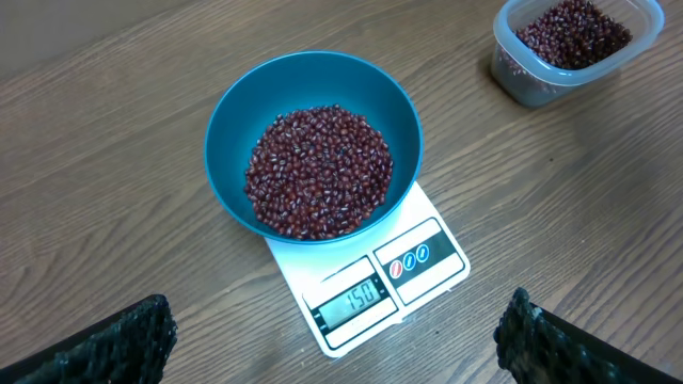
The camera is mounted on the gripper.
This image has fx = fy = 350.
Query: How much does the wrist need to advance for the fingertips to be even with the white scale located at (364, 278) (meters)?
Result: 0.172m
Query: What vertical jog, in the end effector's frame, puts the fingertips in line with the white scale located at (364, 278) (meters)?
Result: down 0.132m
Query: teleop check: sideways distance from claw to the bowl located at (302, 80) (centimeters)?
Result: left 3.7cm
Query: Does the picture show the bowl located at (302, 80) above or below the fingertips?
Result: above
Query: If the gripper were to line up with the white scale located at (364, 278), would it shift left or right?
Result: right
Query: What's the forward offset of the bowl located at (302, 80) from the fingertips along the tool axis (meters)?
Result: 0.258m
